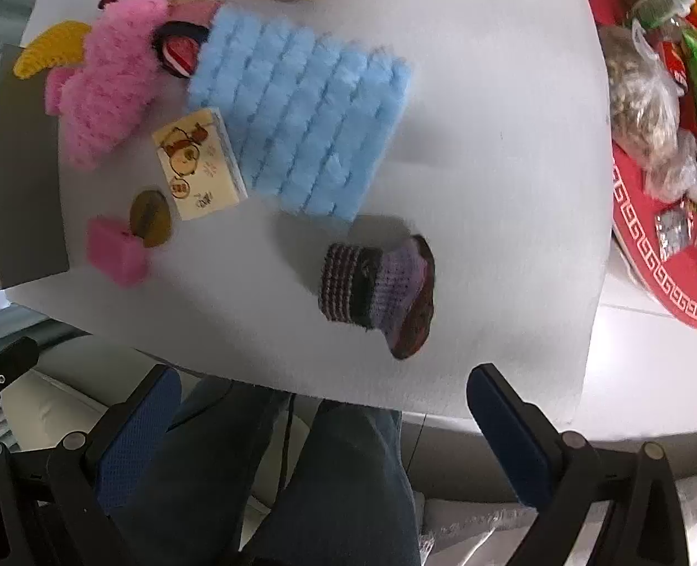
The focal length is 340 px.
depth reading for the spot at pixel x=548, y=152 (mm):
192
est. distance the spot at pixel x=323, y=317 to the spot at pixel x=569, y=281 (mm):
183
farther from camera (the spot at pixel x=504, y=281 vs the spot at pixel x=178, y=288):
spot at pixel x=178, y=288
the spot at pixel x=323, y=317 distance to camera (mm):
246
camera-to-spot at pixel x=278, y=317 distance (mm):
252
estimated depth of the spot at pixel x=569, y=281 (mm):
208
measured distance the spot at pixel x=287, y=140 to the spot at pixel x=278, y=317 (mm):
130
the spot at pixel x=287, y=140 depth from viewpoint (mm):
218
